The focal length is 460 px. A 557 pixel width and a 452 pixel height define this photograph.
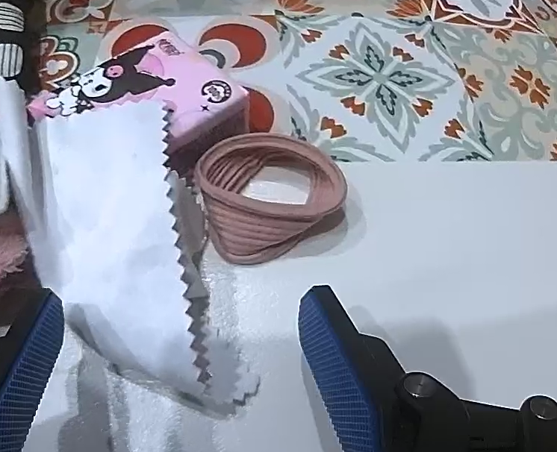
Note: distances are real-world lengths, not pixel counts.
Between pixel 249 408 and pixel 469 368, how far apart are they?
74 millimetres

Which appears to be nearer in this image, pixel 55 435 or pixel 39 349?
pixel 39 349

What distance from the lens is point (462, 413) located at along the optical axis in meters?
0.077

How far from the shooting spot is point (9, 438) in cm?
7.1

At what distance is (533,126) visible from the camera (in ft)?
0.655

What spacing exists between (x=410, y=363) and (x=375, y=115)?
104 millimetres

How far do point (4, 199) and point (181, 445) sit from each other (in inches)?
3.49

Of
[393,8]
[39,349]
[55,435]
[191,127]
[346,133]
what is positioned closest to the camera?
[39,349]

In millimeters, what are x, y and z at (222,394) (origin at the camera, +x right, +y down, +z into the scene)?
(-15, 51, 133)

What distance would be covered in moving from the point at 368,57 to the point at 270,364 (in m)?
0.150

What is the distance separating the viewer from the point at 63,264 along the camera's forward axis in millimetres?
124

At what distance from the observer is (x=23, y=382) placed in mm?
82

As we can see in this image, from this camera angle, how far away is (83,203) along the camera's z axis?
0.129m

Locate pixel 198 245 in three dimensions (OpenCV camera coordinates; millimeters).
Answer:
(-27, 7, 153)

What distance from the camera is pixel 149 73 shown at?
156mm

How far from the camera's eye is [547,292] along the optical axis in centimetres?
15.8

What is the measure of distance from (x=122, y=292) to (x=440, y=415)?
3.39 inches

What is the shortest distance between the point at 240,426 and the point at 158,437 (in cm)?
2.4

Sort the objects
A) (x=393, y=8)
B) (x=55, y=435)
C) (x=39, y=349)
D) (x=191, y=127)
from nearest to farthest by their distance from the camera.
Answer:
(x=39, y=349) → (x=55, y=435) → (x=191, y=127) → (x=393, y=8)

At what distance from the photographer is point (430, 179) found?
178 millimetres

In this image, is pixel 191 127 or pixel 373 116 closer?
pixel 191 127

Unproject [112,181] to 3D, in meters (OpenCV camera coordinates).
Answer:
(-0.049, -0.013, 0.130)

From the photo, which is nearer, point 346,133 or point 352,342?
point 352,342
